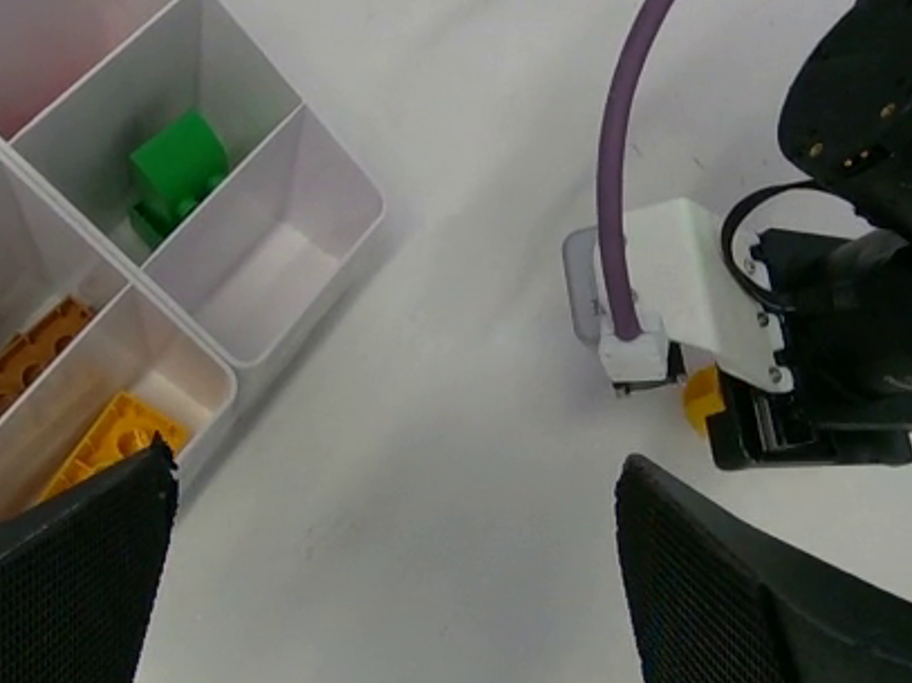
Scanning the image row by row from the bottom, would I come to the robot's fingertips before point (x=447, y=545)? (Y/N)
N
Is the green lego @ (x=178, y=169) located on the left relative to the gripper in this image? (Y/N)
Y
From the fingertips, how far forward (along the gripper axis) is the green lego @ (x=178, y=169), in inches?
7.3
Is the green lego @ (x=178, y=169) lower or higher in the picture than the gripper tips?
higher
